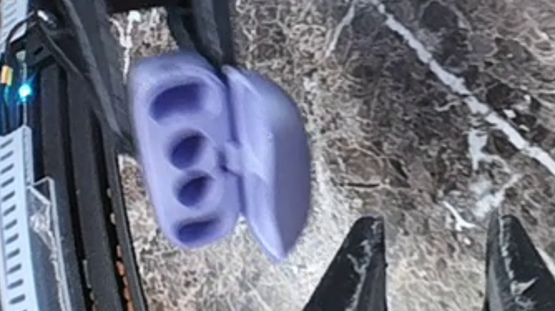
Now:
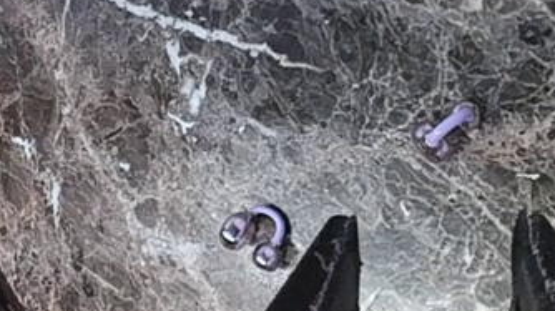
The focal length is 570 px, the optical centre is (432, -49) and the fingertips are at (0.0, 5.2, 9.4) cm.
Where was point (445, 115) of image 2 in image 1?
out of view
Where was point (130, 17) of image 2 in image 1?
[432, 78]
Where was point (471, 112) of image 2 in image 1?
out of view
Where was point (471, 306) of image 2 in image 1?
out of view
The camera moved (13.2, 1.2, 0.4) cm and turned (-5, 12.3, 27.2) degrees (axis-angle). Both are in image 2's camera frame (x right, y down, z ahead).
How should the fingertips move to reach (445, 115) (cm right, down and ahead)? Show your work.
In image 1: out of view, so can't triangulate
Depth ≈ 21.7 cm
Right of the camera ≈ 0.5 cm
Down from the camera ≈ 6.4 cm
Offset = (right, down, depth) − fingertips = (0.5, 6.4, 21.7) − (0.0, 5.2, 9.4) = (0.5, 1.2, 12.3) cm
Between the fingers? no
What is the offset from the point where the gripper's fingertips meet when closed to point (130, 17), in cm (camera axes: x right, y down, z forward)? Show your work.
In image 1: (432, 78)
Lens distortion: too large to triangulate
Depth ≈ 28.5 cm
Right of the camera ≈ -16.8 cm
Down from the camera ≈ 3.7 cm
Offset = (right, down, depth) − fingertips = (-16.8, 3.7, 28.5) − (0.0, 5.2, 9.4) = (-16.8, -1.5, 19.1) cm
Between the fingers? no
